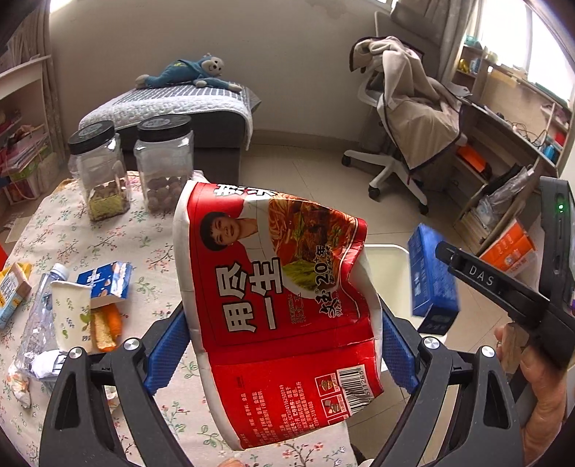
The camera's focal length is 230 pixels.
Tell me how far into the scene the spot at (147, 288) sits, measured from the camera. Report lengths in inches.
about 10.2 in

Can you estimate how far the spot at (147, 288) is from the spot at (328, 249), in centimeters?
about 27.2 cm

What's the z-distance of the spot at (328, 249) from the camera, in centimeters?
about 9.7 cm

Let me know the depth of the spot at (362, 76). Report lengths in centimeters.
about 98.5 cm

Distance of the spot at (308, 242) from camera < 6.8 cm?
no

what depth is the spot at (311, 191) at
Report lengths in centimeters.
about 97.5 cm

